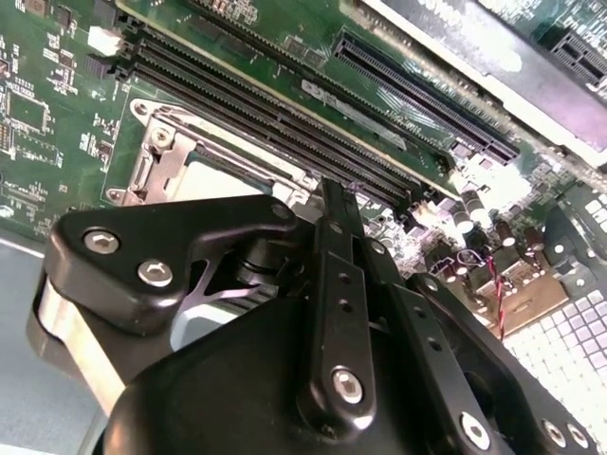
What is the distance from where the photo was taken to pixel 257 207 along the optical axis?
4.33 inches

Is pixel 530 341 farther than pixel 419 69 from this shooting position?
Yes

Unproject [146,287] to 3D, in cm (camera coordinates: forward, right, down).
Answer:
(6.8, -2.8, 1.1)

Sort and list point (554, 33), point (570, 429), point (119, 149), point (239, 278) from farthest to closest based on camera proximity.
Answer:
point (119, 149) → point (554, 33) → point (239, 278) → point (570, 429)

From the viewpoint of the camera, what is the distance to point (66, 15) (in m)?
0.138

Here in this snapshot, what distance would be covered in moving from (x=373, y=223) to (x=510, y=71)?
0.125m

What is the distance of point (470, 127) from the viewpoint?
0.490 feet

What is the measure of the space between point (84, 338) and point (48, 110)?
0.142 m

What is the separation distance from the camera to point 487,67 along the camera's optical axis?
0.078 metres

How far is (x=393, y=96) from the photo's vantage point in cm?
15.3

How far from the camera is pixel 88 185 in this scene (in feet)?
0.633

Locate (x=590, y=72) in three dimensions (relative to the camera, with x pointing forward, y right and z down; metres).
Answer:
(0.133, 0.103, -0.055)

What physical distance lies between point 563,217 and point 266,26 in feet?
0.551

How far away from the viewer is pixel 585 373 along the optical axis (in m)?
0.160

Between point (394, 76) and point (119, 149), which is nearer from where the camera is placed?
point (394, 76)

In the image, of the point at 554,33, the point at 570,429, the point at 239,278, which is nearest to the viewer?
the point at 570,429

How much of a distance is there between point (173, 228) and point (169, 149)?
97 millimetres

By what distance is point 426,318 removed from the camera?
89 mm

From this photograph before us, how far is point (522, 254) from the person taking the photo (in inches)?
7.64

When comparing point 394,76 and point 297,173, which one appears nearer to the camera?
point 394,76

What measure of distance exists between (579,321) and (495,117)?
0.454ft

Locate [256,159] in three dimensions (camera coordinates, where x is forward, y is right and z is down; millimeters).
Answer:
(176, -22, -31)

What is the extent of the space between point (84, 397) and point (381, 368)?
175 mm
